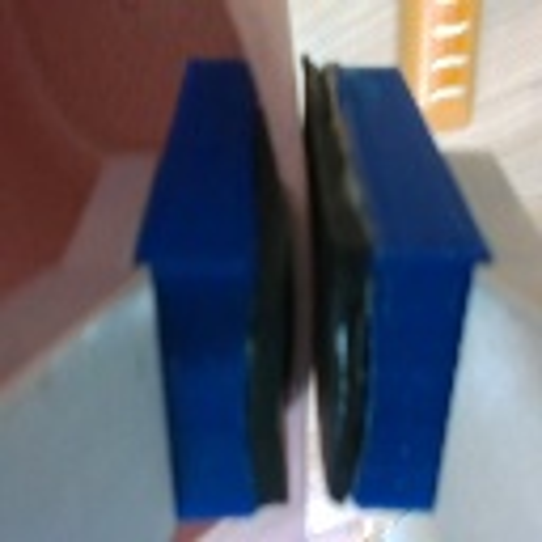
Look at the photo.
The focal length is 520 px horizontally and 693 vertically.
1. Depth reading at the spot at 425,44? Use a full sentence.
Measured from the camera, the spot at 425,44 is 0.320 metres away.
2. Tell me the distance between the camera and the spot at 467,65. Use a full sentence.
The estimated depth of the spot at 467,65 from the camera is 0.323 metres.
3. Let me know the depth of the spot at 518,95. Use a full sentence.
The z-distance from the camera to the spot at 518,95 is 0.353 metres.
